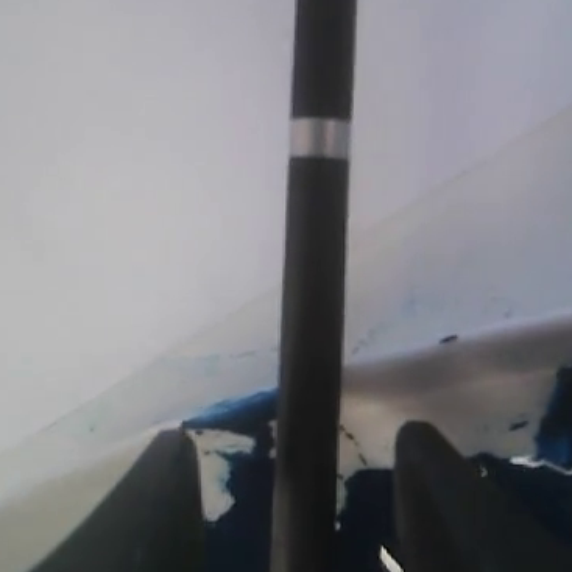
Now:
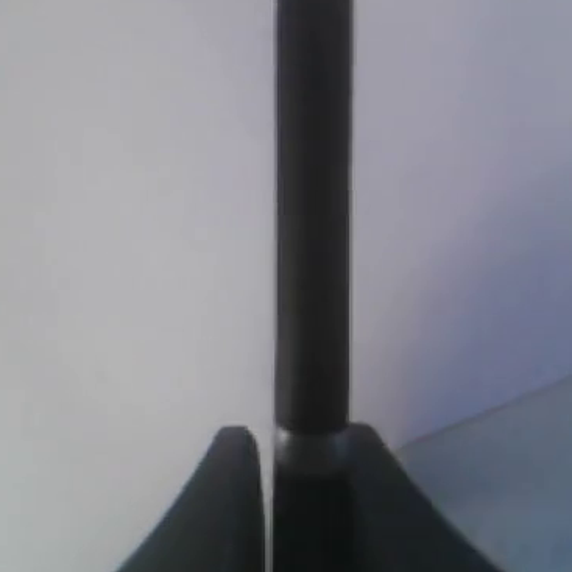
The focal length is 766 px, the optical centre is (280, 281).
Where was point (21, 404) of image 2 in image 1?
[9, 250]
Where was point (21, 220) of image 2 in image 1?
[15, 73]
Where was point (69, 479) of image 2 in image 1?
[55, 315]
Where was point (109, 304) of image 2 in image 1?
[99, 141]
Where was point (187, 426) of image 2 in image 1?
[171, 245]
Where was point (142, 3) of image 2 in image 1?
out of view
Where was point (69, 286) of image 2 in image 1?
[60, 129]
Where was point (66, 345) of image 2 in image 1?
[56, 185]
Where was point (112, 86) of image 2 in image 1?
out of view
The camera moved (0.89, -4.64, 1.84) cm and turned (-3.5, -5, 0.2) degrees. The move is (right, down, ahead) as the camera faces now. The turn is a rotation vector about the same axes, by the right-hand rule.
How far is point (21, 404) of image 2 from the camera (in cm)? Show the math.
Match in image 1: (9, 250)
Lens distortion: small
Corrected for the turn = (9, 250) rotated by (3.5, 5, -0.2) degrees = (81, 205)
Disparity in y = 205 − 404 = -199 px
Pixels from centre = 205 − 281 = -76 px
Depth = (focal length × move down − pixels from centre × move ahead) ÷ disparity = (766 × (-4.64) − (-76) × 1.84) ÷ (-199) = (-3554.24 − (-139.84)) ÷ (-199) = -3414.4 ÷ (-199) = 17.2 cm
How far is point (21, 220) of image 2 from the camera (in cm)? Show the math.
Match in image 1: (15, 73)
Lens distortion: small
Corrected for the turn = (15, 73) rotated by (3.5, 5, -0.2) degrees = (83, 29)
Disparity in y = 29 − 220 = -191 px
Pixels from centre = 29 − 281 = -252 px
Depth = (focal length × move down − pixels from centre × move ahead) ÷ disparity = (766 × (-4.64) − (-252) × 1.84) ÷ (-191) = (-3554.24 − (-463.68)) ÷ (-191) = -3090.56 ÷ (-191) = 16.2 cm
